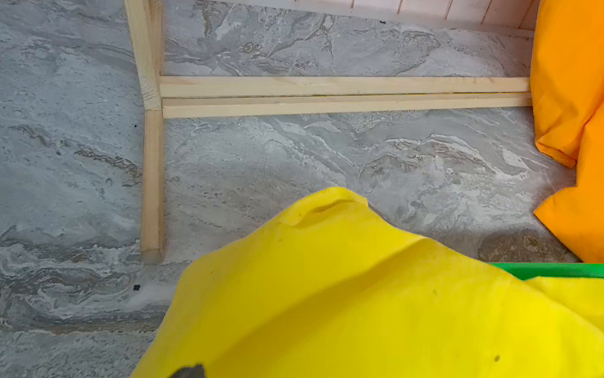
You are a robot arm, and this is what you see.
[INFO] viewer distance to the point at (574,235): 0.399 m
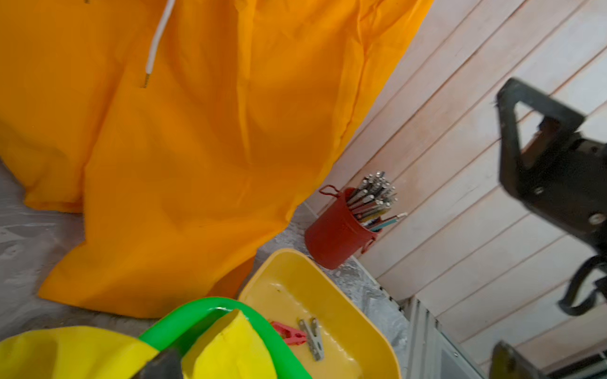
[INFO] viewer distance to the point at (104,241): 0.338 m
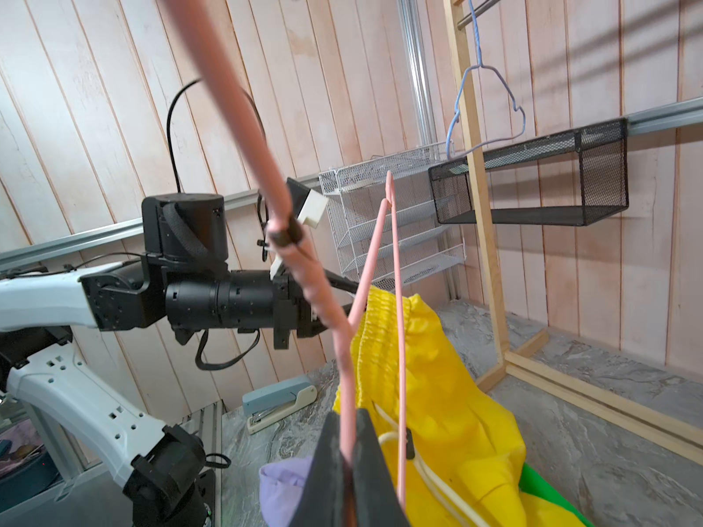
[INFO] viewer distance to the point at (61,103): 0.550 m
